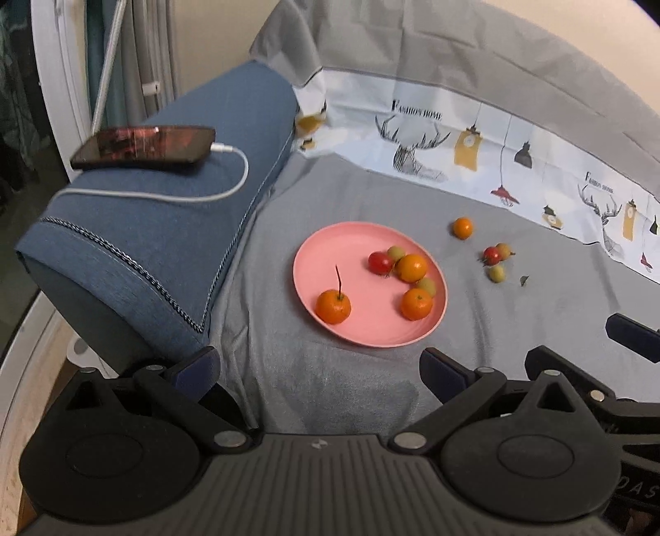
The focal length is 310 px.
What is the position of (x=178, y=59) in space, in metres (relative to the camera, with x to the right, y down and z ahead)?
(-0.478, -0.725, 0.749)

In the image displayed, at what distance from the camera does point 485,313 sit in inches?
15.07

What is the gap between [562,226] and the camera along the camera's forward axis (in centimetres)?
56.0

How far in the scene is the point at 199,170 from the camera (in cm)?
28.2

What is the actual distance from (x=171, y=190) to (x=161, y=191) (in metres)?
0.010

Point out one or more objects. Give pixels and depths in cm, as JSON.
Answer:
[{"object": "pink plate", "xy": [330, 263], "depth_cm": 40.3}, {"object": "green fruit", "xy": [496, 272], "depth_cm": 42.3}, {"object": "yellowish fruit", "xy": [504, 249], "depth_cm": 45.5}, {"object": "grey cover", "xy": [363, 193], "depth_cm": 52.7}, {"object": "leaf scrap", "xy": [524, 280], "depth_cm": 43.5}]

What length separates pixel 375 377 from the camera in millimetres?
309

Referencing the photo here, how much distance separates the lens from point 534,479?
0.039 m

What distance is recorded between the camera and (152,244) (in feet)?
0.736

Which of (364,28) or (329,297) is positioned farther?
(364,28)

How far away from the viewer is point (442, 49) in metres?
0.511

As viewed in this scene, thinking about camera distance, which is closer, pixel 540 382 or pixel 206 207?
pixel 540 382

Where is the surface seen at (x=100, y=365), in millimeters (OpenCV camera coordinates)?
(-612, 247, 661)

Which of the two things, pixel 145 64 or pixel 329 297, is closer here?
pixel 329 297

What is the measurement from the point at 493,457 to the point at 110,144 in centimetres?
38.3

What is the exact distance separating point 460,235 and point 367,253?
0.617 feet

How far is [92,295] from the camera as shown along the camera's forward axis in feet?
0.584

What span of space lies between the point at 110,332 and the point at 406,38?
750 millimetres
